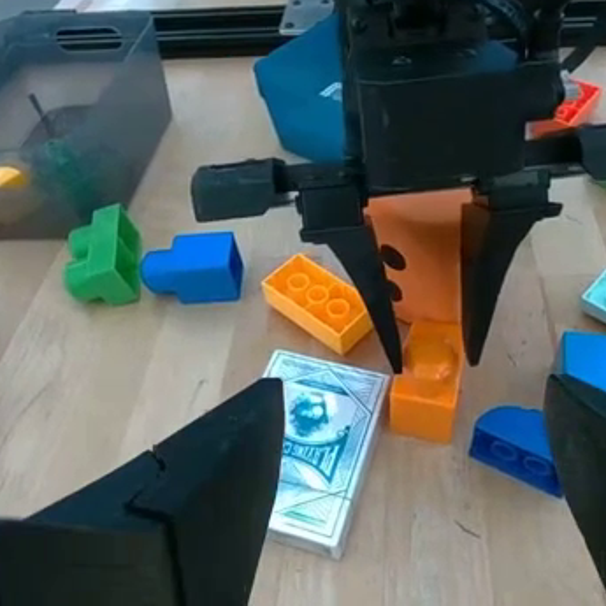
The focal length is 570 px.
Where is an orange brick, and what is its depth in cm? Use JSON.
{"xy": [425, 387], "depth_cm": 26.8}
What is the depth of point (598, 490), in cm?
8.6
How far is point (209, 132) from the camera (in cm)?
49.0
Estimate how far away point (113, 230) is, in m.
0.36
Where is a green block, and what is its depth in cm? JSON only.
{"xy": [104, 243], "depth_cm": 35.6}
